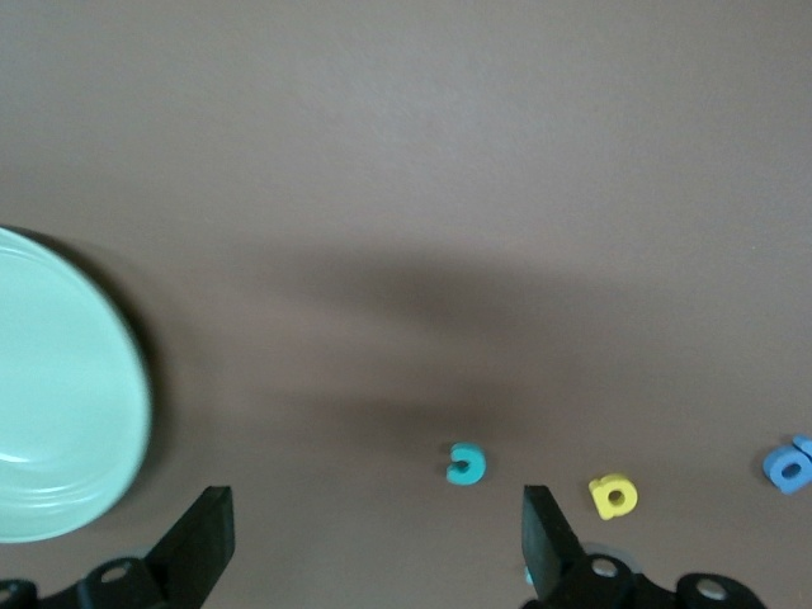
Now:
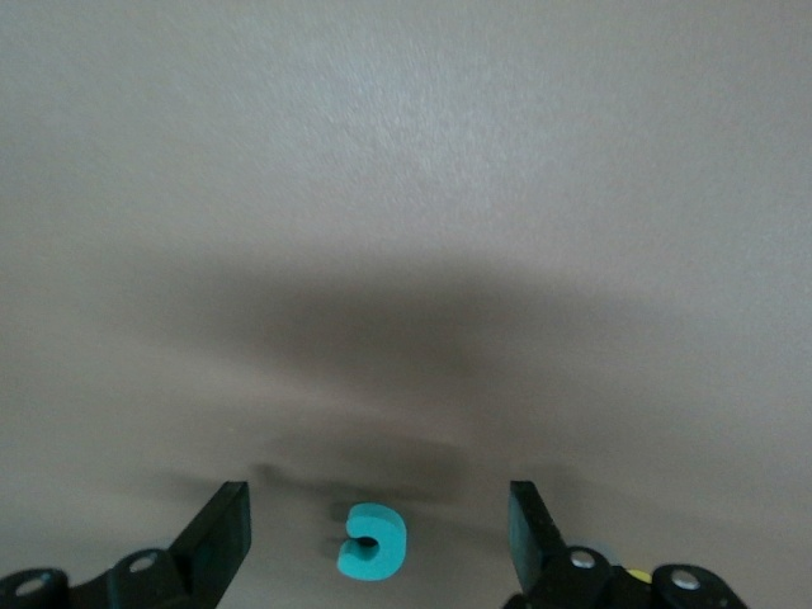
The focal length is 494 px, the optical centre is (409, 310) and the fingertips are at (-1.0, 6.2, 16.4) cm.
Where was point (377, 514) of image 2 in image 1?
[466, 447]
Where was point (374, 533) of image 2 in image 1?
[466, 458]
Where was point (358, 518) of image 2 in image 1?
[456, 451]
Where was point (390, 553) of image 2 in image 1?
[476, 467]
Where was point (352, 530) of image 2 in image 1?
[453, 458]
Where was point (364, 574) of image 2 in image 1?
[462, 481]
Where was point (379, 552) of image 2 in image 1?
[470, 468]
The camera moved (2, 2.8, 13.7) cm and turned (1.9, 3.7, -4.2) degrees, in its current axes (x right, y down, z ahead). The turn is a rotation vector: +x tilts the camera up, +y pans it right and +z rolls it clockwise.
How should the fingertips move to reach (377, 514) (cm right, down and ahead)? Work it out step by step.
Match in image 1: (466, 447)
Lens distortion: small
With the camera's turn undone = (466, 447) rotated by (-1.9, -3.7, 4.2) degrees = (423, 467)
Parallax in y = 467 - 514 = -47 px
Pixels from centre = 467 - 310 = 157 px
Depth = (focal length · move down - pixels from centre · move ahead) / parallax = (494 · 2.8 - 157 · 13.7) / (-47) = (1383.2 - 2150.9) / (-47) = -767.7 / (-47) = 16.3 cm
Right of the camera = (x - centre x) · depth / focal length = (377 - 409) · 16.3 / 494 = -1.1 cm
Down from the camera = (y - centre y) · depth / focal length = (514 - 310) · 16.3 / 494 = 6.7 cm
From the fingertips = (right, down, depth) - fingertips = (-1.1, 6.7, 16.3) - (-1.0, 6.2, 16.4) = (-0.1, 0.5, -0.1) cm
If I closed now, would that point be between the fingertips? yes
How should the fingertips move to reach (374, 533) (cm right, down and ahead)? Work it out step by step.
Match in image 1: (466, 458)
Lens distortion: small
With the camera's turn undone = (466, 458) rotated by (-1.9, -3.7, 4.2) degrees = (423, 478)
Parallax in y = 478 - 533 = -55 px
Pixels from centre = 478 - 310 = 168 px
Depth = (focal length · move down - pixels from centre · move ahead) / parallax = (494 · 2.8 - 168 · 13.7) / (-55) = (1383.2 - 2301.6) / (-55) = -918.4 / (-55) = 16.7 cm
Right of the camera = (x - centre x) · depth / focal length = (374 - 409) · 16.7 / 494 = -1.2 cm
Down from the camera = (y - centre y) · depth / focal length = (533 - 310) · 16.7 / 494 = 7.5 cm
From the fingertips = (right, down, depth) - fingertips = (-1.2, 7.5, 16.7) - (-1.0, 6.2, 16.4) = (-0.2, 1.3, 0.3) cm
If I closed now, would that point be between the fingertips? maybe
